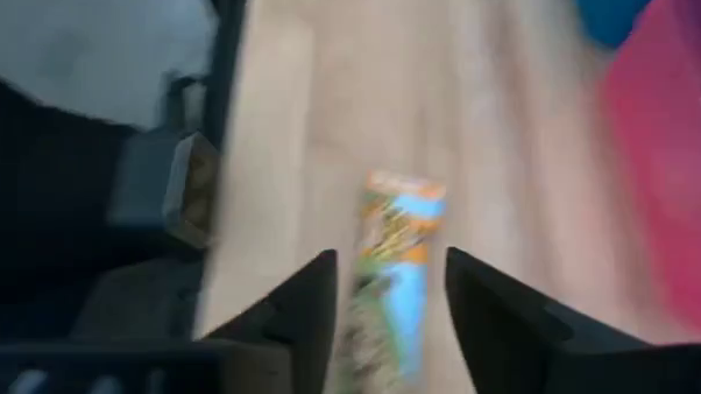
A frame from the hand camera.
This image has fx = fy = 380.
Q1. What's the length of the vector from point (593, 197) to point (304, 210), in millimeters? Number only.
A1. 172

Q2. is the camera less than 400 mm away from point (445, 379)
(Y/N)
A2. Y

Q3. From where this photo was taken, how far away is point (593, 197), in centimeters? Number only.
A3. 22.4

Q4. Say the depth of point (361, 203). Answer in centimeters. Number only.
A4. 20.9

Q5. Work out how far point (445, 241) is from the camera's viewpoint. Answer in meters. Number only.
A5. 0.209

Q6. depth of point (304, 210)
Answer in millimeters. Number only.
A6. 210

